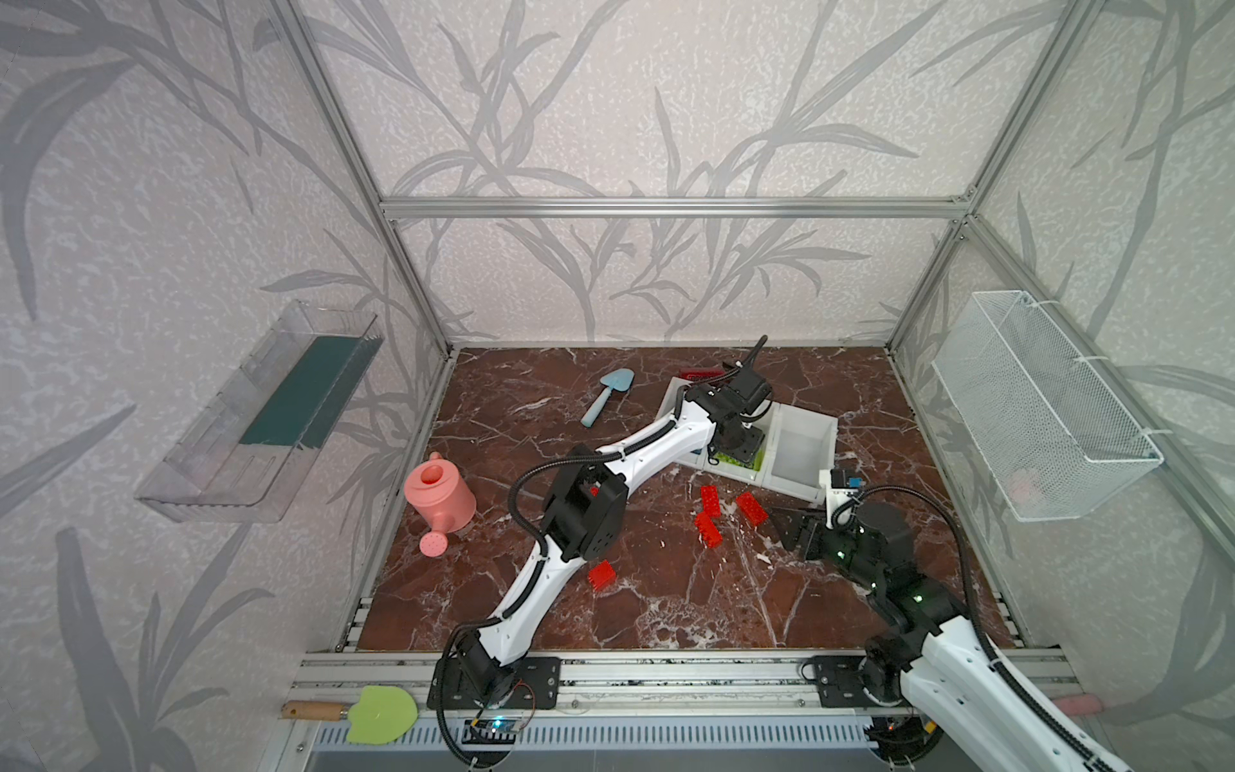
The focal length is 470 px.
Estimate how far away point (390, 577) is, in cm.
86.2
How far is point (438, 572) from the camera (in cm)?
86.4
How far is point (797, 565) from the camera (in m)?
0.874
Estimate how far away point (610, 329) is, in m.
1.239
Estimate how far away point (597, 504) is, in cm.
56.3
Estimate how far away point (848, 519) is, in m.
0.709
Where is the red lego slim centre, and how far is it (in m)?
(707, 527), 0.894 m
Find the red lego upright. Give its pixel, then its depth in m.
(711, 506), 0.929 m
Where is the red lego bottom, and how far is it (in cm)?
(603, 575), 84.0 cm
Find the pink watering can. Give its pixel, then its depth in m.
(437, 486), 0.850 m
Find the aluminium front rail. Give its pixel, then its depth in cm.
(622, 682), 76.4 cm
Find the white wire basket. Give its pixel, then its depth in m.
(1024, 434), 0.815 m
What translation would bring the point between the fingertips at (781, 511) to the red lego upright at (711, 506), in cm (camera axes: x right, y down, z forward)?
-10.5, 2.0, 11.1
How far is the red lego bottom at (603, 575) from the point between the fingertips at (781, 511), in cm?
33.3
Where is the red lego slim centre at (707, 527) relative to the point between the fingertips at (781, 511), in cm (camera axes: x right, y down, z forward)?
-11.9, 5.2, 7.6
